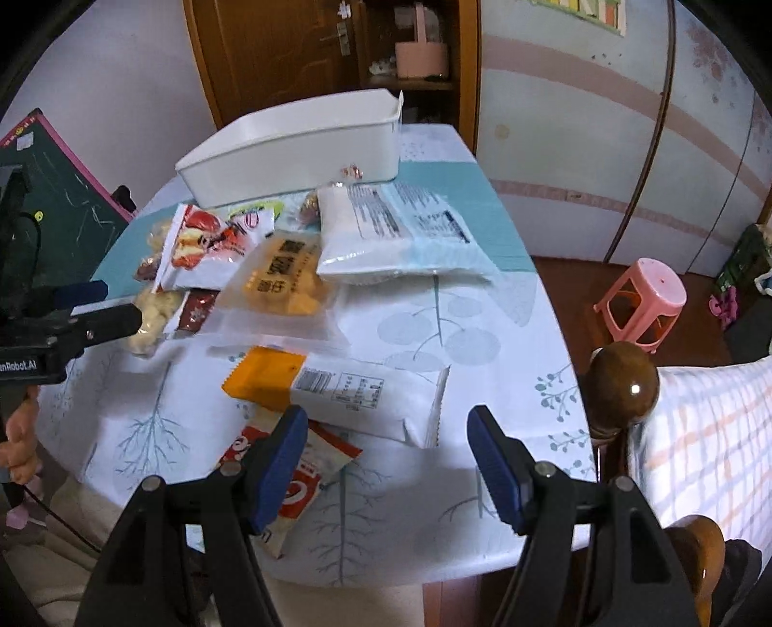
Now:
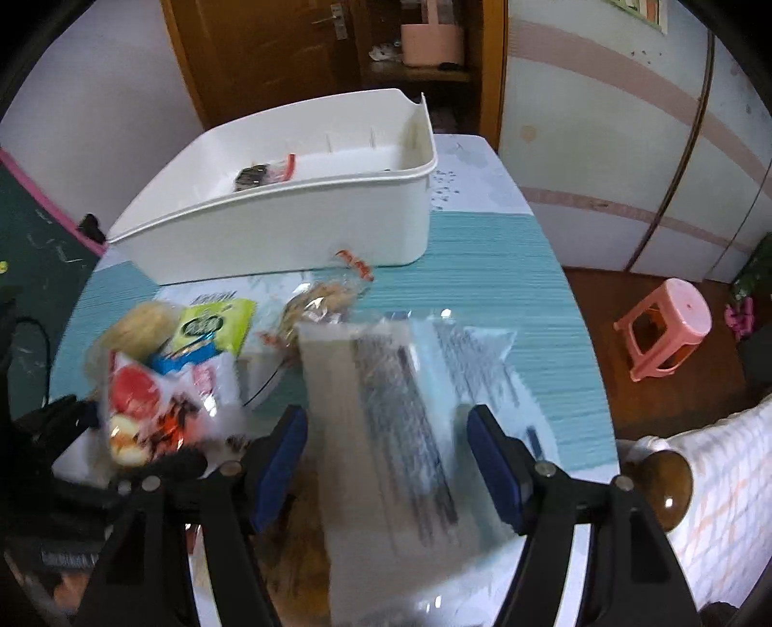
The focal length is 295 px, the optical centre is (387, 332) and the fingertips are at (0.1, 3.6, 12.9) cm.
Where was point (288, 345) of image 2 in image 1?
[309, 206]
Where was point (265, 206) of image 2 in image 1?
[288, 143]
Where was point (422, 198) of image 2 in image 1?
[391, 136]
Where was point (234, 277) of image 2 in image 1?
[266, 197]
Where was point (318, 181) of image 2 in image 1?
[322, 127]
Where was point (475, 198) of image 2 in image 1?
[434, 155]
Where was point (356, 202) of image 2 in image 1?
[350, 138]
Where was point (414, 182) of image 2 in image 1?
[384, 125]
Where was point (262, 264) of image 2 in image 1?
[286, 185]
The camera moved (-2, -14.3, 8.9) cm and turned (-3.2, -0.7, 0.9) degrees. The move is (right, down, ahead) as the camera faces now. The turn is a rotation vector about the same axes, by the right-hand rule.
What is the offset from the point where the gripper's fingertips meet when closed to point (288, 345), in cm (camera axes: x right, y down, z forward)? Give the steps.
Same point in image 1: (309, 206)
Lens distortion: too large to triangulate
Estimated depth ~ 17.0 cm
Right of the camera ~ -5.9 cm
Down from the camera ~ 0.8 cm
Offset = (right, down, depth) - fingertips = (-5.9, 0.8, 17.0) - (0.1, 3.6, 12.9) = (-6.0, -2.8, 4.1) cm
Would closing now pinch that exact spot? no
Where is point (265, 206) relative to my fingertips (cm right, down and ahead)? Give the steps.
Same point in image 1: (288, 143)
Lens distortion: too large to triangulate
Estimated depth ~ 16.4 cm
Right of the camera ~ -7.7 cm
Down from the camera ~ -8.0 cm
Offset = (right, down, depth) - fingertips = (-7.7, -8.0, 16.4) - (0.1, 3.6, 12.9) = (-7.8, -11.6, 3.5) cm
Would closing now pinch that exact spot? no
